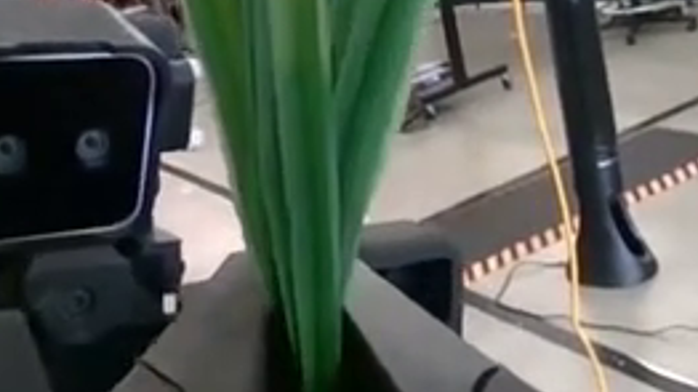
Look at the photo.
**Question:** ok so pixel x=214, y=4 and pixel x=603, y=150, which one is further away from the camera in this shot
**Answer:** pixel x=603, y=150

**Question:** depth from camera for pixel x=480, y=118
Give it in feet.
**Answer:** 16ft

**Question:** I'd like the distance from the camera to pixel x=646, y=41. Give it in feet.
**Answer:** 18ft

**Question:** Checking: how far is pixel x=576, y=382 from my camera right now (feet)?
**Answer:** 8ft

